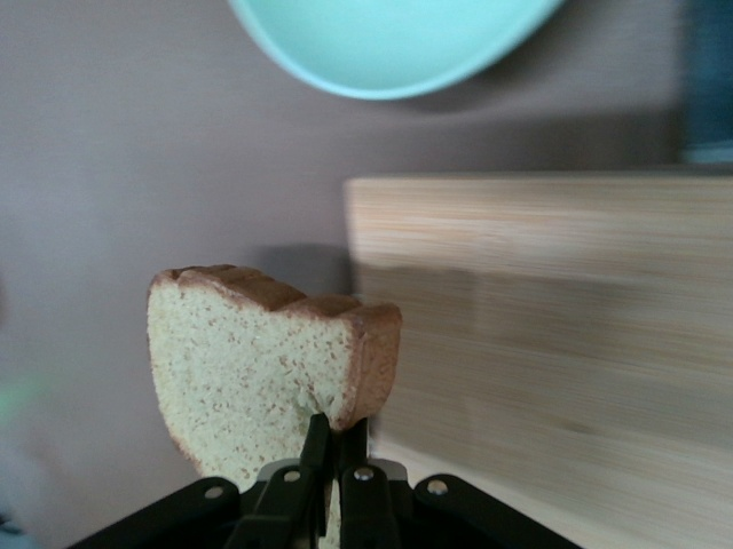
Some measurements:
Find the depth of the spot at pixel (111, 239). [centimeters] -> 35.0cm
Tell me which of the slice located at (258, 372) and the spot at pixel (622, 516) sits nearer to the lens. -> the slice located at (258, 372)
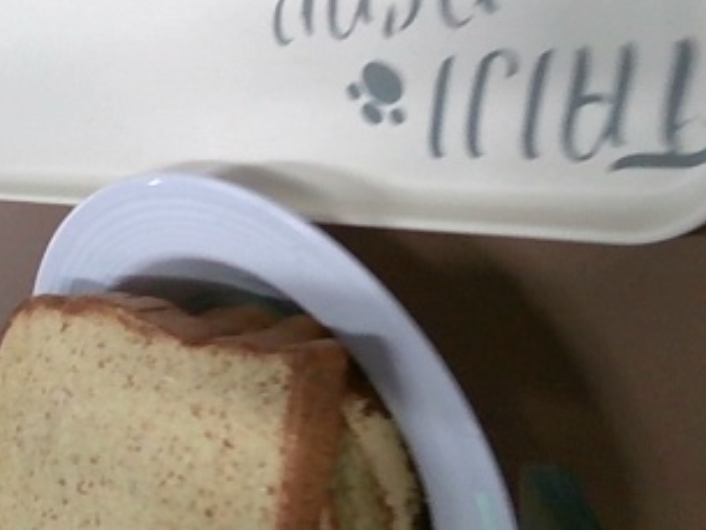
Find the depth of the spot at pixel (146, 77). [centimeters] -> 32.0cm
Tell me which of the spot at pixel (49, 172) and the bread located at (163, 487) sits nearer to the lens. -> the bread located at (163, 487)
